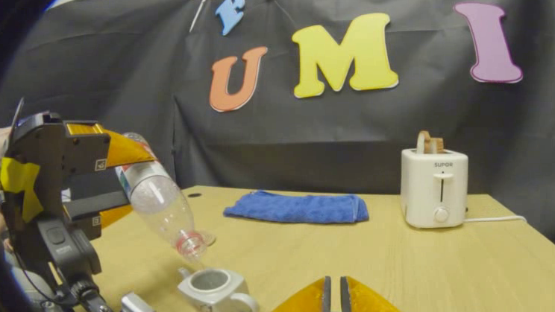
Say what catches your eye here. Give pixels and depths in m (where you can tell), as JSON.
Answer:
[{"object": "folded blue cloth", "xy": [296, 207], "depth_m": 0.596}, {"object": "teapot", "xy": [214, 295], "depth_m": 0.184}, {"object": "white toaster", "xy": [433, 188], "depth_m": 0.389}, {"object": "table", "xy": [456, 273], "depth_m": 0.230}, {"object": "bottle", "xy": [162, 206]}]

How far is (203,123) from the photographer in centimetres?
125.7

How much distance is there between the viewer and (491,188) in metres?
0.510

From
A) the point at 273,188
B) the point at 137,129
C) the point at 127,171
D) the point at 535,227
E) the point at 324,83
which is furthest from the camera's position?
the point at 137,129

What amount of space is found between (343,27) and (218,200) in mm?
817

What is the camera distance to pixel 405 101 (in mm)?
630

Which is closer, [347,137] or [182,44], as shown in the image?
[347,137]

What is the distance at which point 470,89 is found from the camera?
49.9cm

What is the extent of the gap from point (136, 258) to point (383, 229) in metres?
0.512

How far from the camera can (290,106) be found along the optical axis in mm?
907

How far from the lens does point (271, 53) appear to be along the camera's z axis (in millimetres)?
986

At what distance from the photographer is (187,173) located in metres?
1.414

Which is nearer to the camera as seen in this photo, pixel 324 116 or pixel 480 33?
pixel 480 33

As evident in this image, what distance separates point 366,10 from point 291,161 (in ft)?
2.291

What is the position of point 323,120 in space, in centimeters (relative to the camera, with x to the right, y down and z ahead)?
(15.2, -14.2, 81.9)

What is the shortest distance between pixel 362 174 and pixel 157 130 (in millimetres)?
1229

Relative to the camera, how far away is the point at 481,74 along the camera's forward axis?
1.496 ft

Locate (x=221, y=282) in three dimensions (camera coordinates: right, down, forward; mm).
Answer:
(-67, 144, 221)
